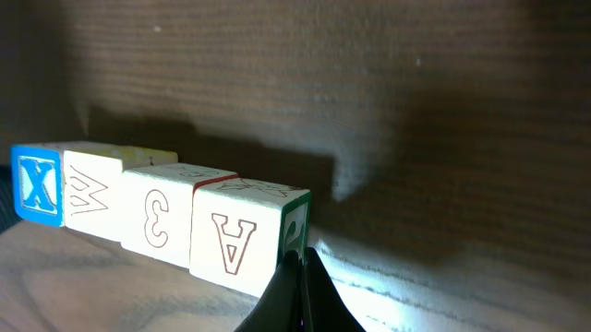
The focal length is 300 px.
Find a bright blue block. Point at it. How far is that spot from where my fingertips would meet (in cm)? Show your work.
Where the fingertips would meet: pixel (292, 274), depth ≈ 9.5 cm
Bright blue block: pixel (35, 161), depth ≈ 11.7 cm
Ahead = object depth - fingertip depth = 11.7 - 9.5 = 2.2 cm
Right of the fingertips ≈ -10.1 cm
Down from the fingertips ≈ -3.6 cm
Straight-line distance = sqrt(ahead^2 + right^2 + down^2) = sqrt(2.2^2 + (-10.1)^2 + (-3.6)^2) = 10.9 cm
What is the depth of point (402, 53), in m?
0.095
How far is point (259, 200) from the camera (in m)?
0.087
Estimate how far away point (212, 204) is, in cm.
9.0
